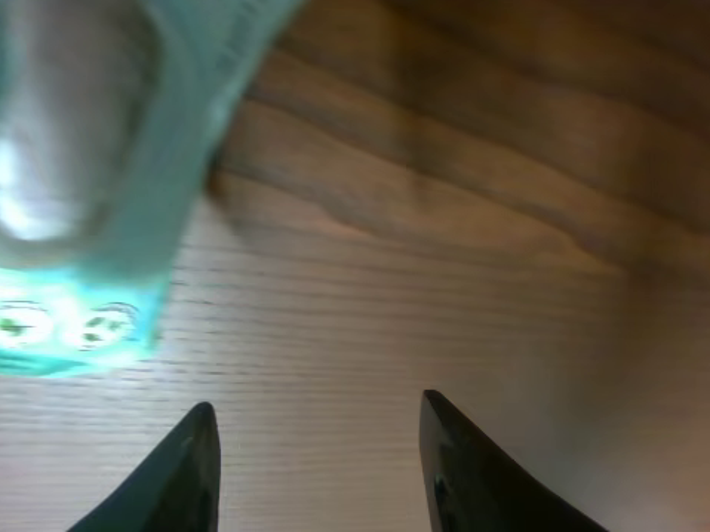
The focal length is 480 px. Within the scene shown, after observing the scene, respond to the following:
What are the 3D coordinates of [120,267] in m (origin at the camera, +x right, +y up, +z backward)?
(-0.042, 0.000, -0.083)

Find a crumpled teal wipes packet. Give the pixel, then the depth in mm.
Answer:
[45, 175], 67 mm

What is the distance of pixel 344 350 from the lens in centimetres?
15.5

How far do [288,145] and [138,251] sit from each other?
0.153ft

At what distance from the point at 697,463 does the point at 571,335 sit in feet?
0.52

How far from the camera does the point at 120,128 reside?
0.07 meters

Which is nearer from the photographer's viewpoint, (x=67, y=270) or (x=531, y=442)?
(x=67, y=270)

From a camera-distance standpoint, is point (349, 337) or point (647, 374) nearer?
point (349, 337)

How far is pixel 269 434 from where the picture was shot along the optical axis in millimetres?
163

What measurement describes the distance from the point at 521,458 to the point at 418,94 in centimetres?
17.3

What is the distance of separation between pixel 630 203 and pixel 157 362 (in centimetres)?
15.5

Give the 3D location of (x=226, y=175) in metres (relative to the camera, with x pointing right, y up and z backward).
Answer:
(-0.031, 0.022, -0.114)

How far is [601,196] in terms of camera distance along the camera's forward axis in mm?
157

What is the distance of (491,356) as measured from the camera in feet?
0.59

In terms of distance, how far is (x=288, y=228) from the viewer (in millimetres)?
127

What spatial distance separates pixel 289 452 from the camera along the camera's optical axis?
0.562 feet

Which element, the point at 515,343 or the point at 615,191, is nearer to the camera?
the point at 615,191

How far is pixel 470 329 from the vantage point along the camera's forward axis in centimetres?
16.9
